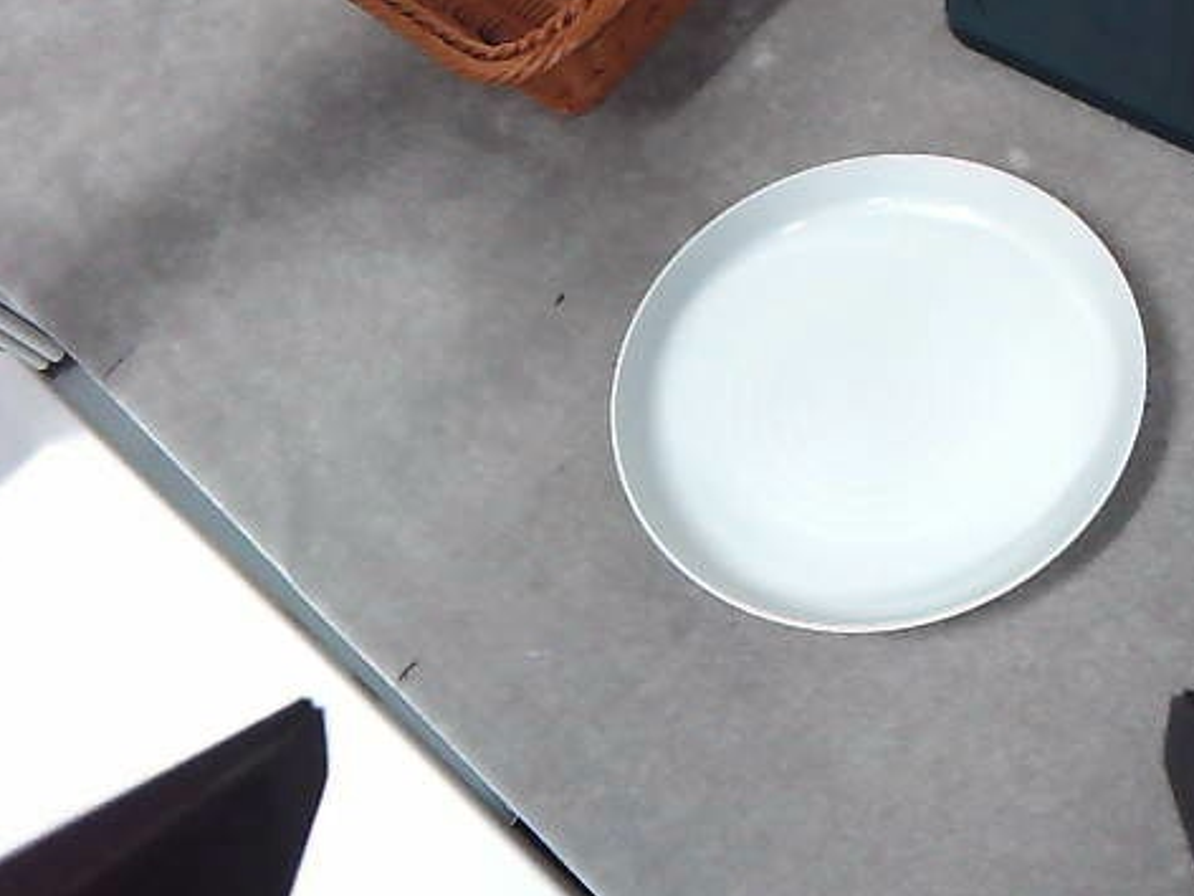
From where the picture was taken, the tray is about 44.7cm away.
The real width of the plate is roughly 18.5cm.
